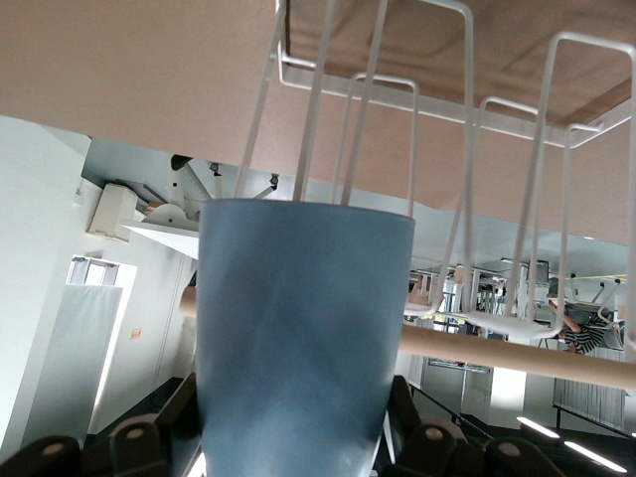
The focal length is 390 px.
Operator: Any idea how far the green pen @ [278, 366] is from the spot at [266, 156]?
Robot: I can't tell, because I don't see any green pen.
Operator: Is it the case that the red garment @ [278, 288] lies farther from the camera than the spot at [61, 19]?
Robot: I can't tell, because I don't see any red garment.
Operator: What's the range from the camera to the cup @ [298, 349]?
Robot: 103 millimetres
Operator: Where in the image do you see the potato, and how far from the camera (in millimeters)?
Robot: I don't see the potato anywhere in the frame.
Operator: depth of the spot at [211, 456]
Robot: 118 millimetres
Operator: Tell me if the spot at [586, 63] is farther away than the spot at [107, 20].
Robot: no
